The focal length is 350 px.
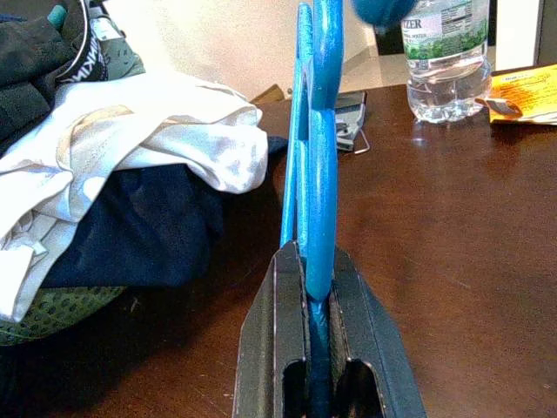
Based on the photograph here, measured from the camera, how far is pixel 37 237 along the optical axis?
22.3cm

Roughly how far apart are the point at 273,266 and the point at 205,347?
19.8cm

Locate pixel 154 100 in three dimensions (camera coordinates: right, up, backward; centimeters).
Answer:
(-9.0, 7.3, -24.6)

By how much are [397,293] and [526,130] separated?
0.773 feet

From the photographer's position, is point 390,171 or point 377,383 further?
point 390,171

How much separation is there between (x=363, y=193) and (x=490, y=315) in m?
0.159

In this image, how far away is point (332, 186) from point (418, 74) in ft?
1.195

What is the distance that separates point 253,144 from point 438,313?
17.0cm

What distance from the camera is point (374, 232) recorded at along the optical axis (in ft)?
0.967

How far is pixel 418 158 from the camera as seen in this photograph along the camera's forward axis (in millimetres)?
363

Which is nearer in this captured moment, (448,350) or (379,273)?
(448,350)

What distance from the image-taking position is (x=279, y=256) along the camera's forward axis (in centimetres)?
8.9

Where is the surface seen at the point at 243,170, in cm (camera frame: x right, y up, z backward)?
(-2.9, 2.6, -26.6)

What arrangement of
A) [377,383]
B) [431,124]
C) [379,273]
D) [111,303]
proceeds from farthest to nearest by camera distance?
1. [431,124]
2. [111,303]
3. [379,273]
4. [377,383]

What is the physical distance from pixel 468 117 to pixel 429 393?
0.321 metres

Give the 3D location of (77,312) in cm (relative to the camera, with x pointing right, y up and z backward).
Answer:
(-17.3, -9.0, -29.4)

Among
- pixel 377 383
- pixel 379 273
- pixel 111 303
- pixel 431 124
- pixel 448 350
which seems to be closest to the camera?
pixel 377 383

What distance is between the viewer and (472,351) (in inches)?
7.80

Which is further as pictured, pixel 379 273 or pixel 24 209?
pixel 379 273

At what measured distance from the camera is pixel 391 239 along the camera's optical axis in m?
0.284

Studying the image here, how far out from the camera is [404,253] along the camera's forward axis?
0.878 feet

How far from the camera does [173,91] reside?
0.850 ft

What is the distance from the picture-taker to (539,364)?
185 mm
